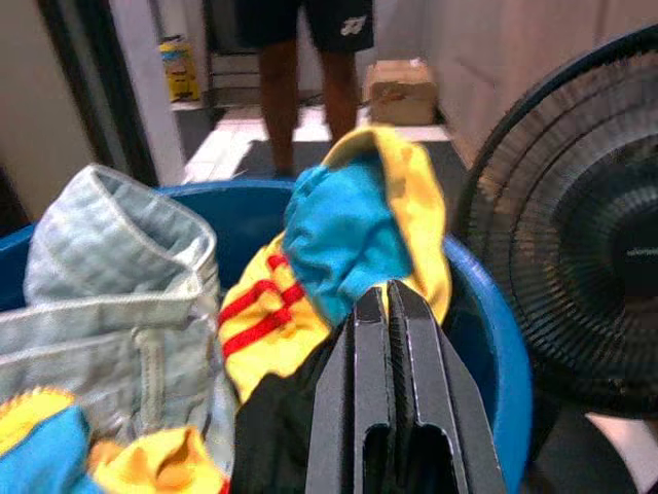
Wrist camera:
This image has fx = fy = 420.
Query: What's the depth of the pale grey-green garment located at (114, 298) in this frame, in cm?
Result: 22.1 cm
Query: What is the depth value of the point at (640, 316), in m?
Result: 0.362 m
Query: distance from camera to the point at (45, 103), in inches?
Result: 35.8 in
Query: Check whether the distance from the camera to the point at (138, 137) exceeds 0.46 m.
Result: yes
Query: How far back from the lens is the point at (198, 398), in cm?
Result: 24.6 cm
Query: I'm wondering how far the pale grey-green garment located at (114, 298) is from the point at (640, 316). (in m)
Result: 0.409 m
